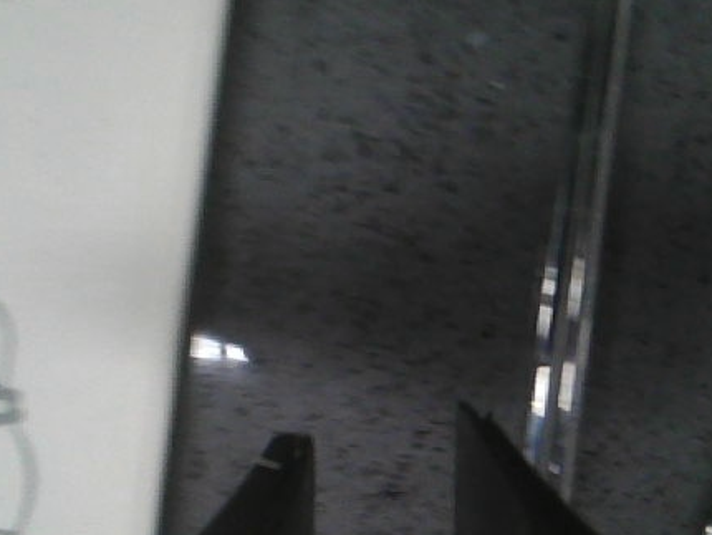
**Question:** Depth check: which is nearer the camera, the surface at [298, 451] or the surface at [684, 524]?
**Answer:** The surface at [298, 451].

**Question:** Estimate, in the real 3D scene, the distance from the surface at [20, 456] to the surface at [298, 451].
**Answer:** 4.5 inches.

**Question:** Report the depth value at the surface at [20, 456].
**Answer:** 7.7 inches.

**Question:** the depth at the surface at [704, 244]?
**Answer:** 7.9 inches.

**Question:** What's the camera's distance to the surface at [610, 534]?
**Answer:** 8.2 inches.

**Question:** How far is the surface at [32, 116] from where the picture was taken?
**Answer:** 7.3 inches.

